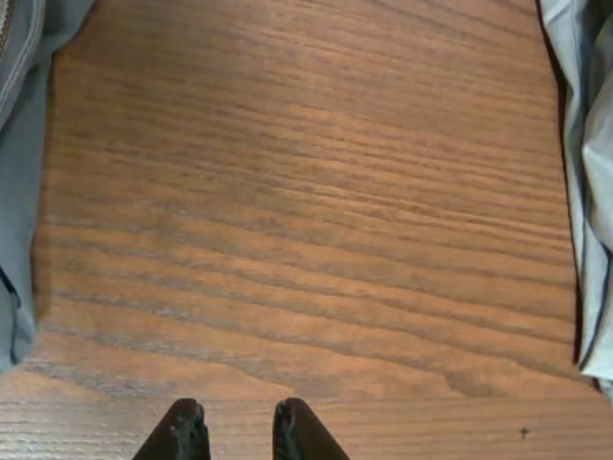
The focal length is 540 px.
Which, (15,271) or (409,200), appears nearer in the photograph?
(15,271)

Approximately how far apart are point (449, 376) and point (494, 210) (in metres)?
0.091

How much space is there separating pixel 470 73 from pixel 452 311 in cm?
12.8

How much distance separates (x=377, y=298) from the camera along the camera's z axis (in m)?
0.267

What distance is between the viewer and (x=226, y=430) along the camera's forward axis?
232mm

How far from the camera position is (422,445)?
0.269m

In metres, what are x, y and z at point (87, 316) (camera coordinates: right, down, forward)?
(-0.091, 0.036, 0.213)

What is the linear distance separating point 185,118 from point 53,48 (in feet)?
0.202

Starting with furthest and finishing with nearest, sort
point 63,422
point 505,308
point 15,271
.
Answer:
point 505,308 > point 63,422 > point 15,271

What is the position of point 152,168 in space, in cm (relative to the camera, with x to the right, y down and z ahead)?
(-6.8, -2.7, 23.0)

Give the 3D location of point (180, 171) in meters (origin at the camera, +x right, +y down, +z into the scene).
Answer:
(-0.056, -0.026, 0.235)

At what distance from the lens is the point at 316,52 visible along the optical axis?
26.8cm

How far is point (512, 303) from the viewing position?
11.76 inches

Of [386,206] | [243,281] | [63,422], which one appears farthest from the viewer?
[386,206]

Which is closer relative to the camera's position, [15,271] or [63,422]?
[15,271]

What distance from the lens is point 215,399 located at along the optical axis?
0.758 feet

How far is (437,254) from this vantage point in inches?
11.15

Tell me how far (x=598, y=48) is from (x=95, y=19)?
0.272 meters

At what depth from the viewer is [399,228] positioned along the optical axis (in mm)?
276

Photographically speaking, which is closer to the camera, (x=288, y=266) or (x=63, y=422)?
(x=63, y=422)

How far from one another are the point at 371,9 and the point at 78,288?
0.654 ft

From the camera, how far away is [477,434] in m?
0.282

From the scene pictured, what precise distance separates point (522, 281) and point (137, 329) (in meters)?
0.203
